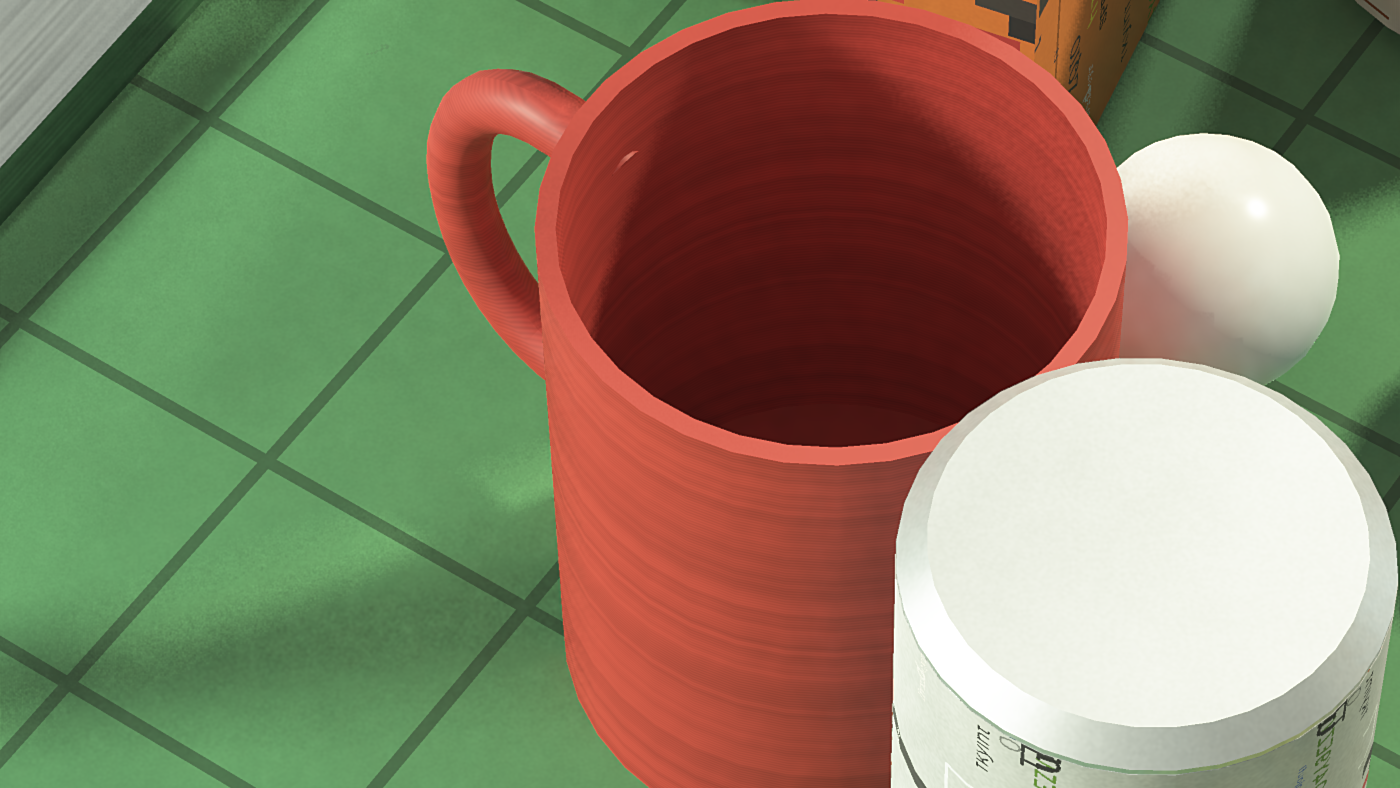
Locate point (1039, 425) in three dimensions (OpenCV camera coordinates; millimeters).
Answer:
(45, 4, 690)

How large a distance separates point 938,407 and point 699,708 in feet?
0.278

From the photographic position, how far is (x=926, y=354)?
822 mm

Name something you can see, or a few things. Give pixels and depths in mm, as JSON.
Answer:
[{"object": "mug", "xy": [781, 308], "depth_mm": 817}]

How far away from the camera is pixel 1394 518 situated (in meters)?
0.828

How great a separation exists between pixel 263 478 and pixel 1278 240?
0.168 meters

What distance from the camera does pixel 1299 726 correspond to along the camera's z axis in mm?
665

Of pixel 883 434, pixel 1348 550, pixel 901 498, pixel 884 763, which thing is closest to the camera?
pixel 1348 550

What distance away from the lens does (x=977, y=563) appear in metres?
0.677

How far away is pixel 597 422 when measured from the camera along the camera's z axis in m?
0.732

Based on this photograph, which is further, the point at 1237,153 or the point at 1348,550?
the point at 1237,153

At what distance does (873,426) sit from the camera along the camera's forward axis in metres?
0.836

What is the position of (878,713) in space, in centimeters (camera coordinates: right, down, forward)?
(2.6, 4.7, 76.4)

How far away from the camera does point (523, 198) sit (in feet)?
2.855

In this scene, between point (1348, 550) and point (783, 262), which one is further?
point (783, 262)

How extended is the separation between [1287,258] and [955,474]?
0.475 ft

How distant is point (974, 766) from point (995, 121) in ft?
0.412

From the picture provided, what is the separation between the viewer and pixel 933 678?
26.55 inches
